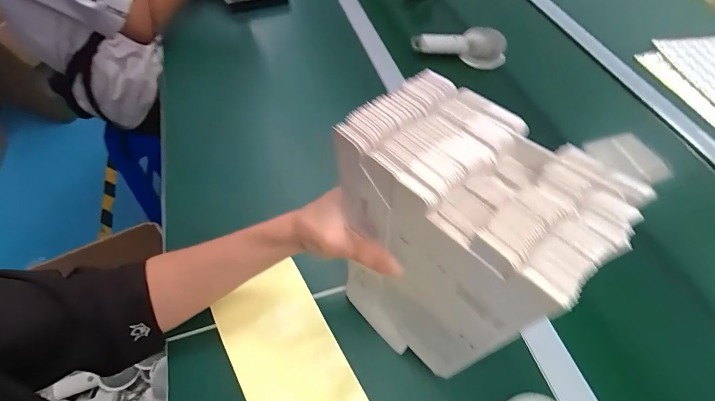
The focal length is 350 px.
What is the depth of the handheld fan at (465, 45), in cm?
70.5
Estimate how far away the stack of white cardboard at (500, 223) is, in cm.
27.9
